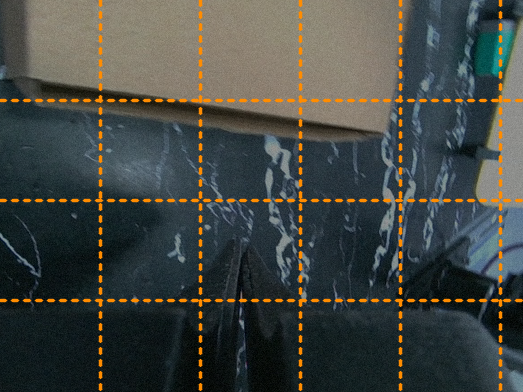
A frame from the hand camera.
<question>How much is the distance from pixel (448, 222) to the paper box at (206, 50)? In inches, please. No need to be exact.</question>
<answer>about 17 inches</answer>
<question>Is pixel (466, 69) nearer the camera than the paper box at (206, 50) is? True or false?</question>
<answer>false</answer>
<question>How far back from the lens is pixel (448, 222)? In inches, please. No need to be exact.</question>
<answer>about 18 inches</answer>
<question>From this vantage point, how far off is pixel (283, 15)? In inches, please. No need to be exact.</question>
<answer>about 6 inches</answer>
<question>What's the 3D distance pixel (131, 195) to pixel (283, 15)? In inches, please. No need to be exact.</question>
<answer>about 4 inches</answer>
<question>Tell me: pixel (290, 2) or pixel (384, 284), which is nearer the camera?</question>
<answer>pixel (290, 2)</answer>
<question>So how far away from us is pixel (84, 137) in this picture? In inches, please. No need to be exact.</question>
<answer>about 5 inches</answer>
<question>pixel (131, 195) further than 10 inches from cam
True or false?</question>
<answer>false</answer>
